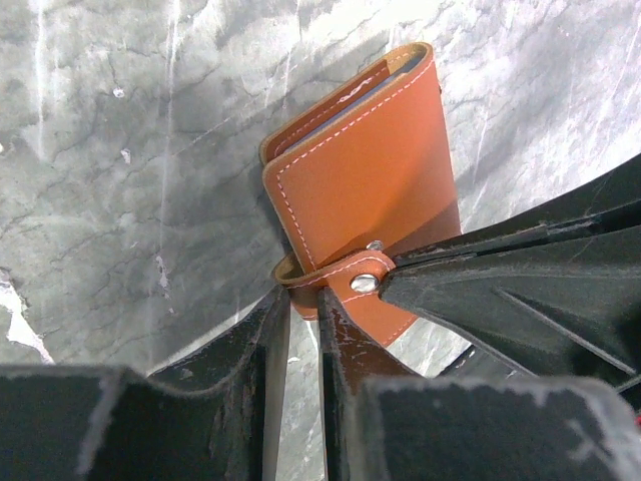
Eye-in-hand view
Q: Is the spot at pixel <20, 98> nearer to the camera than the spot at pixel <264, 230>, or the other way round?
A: the spot at pixel <20, 98>
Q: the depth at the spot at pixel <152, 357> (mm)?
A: approximately 135 millimeters
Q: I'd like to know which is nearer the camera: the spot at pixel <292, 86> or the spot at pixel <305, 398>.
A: the spot at pixel <292, 86>
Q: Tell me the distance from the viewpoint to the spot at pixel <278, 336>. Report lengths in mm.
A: approximately 122 millimeters
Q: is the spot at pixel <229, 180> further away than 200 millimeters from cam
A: nope
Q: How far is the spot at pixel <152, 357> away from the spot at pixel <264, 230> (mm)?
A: approximately 53 millimeters
